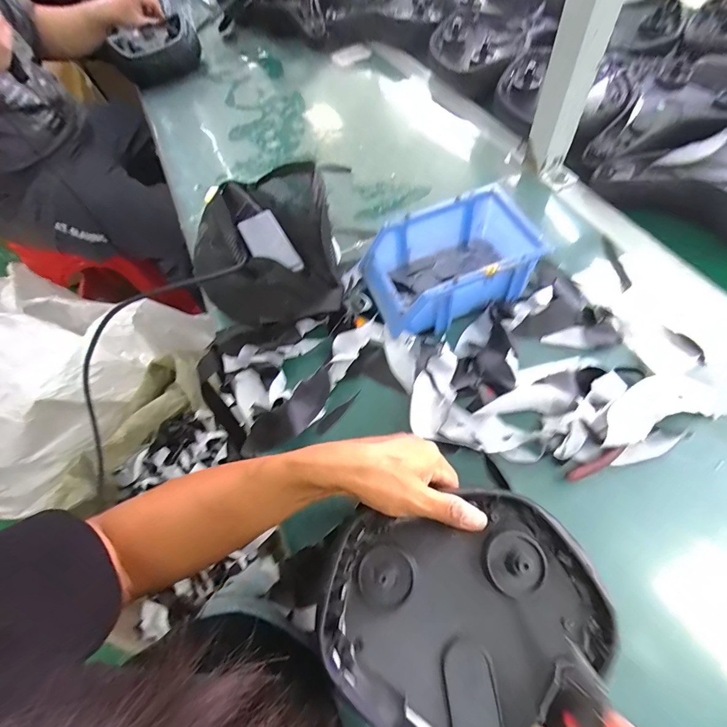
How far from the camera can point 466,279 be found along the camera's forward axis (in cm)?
36.8

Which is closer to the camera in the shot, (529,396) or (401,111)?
(529,396)

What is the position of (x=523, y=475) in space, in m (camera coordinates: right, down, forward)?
(0.148, 0.104, 0.340)

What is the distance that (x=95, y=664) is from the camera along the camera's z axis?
270 mm

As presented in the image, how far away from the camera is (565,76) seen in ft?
1.41

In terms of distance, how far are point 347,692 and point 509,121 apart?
76.5cm

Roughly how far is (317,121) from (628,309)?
61.3 cm

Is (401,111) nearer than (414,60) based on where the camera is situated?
Yes

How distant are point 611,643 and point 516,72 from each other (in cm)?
74.5

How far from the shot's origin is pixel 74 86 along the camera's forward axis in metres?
1.44

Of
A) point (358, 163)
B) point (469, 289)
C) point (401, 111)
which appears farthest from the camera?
point (401, 111)

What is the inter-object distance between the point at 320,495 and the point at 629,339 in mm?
365

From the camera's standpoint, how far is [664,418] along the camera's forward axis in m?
0.34

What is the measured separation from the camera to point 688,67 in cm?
54.0

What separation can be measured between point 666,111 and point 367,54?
0.62 m

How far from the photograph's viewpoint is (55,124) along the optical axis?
0.98m

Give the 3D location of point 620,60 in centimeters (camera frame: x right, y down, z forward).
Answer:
(41.9, -49.4, 60.0)

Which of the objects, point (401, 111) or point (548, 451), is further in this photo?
point (401, 111)

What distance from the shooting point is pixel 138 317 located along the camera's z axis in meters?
0.85

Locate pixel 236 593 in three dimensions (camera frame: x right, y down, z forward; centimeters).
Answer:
(-16.2, 29.5, 47.1)

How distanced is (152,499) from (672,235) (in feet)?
2.19

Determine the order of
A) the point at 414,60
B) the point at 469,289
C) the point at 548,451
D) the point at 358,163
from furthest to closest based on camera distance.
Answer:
the point at 414,60
the point at 358,163
the point at 469,289
the point at 548,451

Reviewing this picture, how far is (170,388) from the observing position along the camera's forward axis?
0.84m
